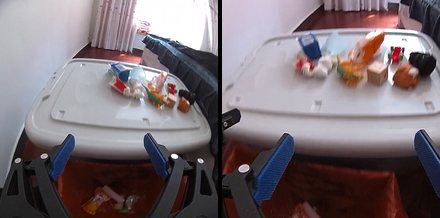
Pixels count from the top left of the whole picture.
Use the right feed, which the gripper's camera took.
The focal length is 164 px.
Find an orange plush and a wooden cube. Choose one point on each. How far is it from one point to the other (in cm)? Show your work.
Orange plush: at (406, 72), depth ≈ 33.5 cm
Wooden cube: at (377, 72), depth ≈ 34.0 cm
Offset in the image plane ≈ 6.2 cm
Depth offset = 34.0 − 33.5 = 0.5 cm
Total distance = √(offset in the image plane² + depth offset²) = √(6.2² + 0.5²) = 6.2 cm
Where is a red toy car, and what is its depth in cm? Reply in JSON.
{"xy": [396, 54], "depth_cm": 42.2}
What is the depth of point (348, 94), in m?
0.34
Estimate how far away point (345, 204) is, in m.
0.37
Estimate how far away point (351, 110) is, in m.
0.31
